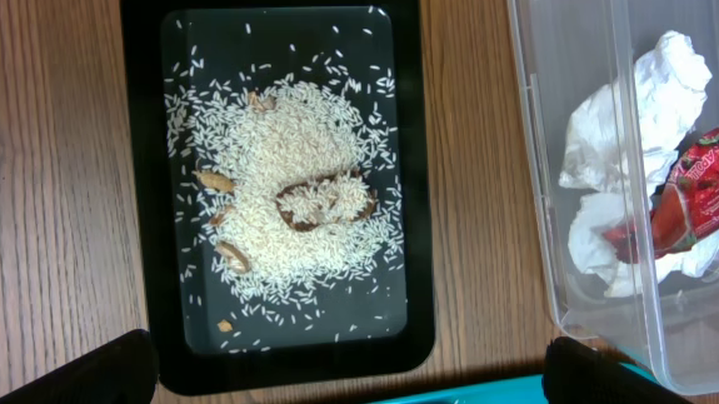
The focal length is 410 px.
The straight-line distance between the gripper tips and the shiny red wrapper @ (x=708, y=185) is 35cm.
